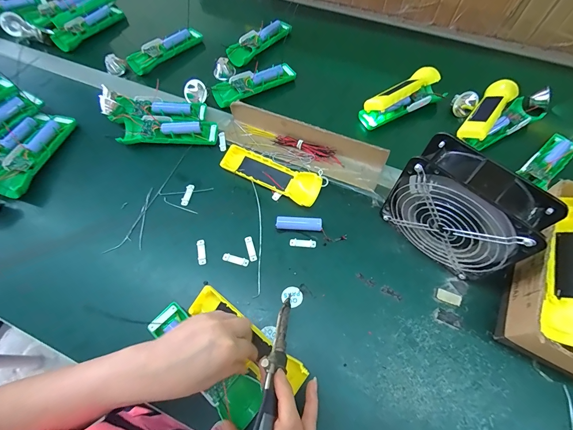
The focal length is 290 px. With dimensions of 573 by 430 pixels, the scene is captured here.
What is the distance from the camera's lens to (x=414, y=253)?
1.373 ft

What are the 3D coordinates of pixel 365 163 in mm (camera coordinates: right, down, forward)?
(132, -85, 486)

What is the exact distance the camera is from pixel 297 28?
29.01 inches

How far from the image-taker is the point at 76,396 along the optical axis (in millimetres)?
256

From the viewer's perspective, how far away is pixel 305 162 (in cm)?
48.7

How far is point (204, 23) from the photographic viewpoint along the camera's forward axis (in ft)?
3.027

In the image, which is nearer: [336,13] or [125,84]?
[125,84]

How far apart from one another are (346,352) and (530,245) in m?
0.228

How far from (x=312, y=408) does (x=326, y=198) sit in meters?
0.279

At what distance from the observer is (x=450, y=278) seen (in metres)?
0.401

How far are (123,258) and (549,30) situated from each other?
93.4 centimetres

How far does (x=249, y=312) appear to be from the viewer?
1.276ft

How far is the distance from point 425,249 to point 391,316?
0.102 metres

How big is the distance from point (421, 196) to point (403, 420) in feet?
0.838

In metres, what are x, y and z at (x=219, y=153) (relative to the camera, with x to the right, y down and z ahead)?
(-0.115, -0.106, 0.507)

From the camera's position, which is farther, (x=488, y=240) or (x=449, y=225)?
(x=449, y=225)

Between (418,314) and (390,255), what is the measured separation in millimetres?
84

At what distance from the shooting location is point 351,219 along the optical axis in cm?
44.6

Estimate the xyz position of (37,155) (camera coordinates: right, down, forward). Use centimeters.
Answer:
(-41.6, -9.9, 49.1)

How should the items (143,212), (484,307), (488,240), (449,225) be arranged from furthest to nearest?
(143,212), (484,307), (449,225), (488,240)

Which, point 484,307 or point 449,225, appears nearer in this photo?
point 449,225

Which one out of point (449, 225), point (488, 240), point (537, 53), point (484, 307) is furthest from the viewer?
point (537, 53)

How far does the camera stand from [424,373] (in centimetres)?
35.1
